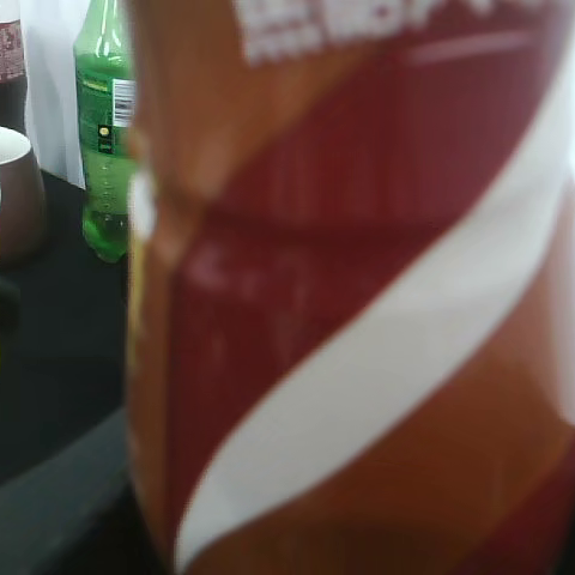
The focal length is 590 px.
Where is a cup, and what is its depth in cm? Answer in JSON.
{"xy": [20, 221], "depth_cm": 40.6}
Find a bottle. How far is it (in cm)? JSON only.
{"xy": [106, 83], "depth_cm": 36.4}
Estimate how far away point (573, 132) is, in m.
0.364
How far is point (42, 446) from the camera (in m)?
0.289
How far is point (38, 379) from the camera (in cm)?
32.5
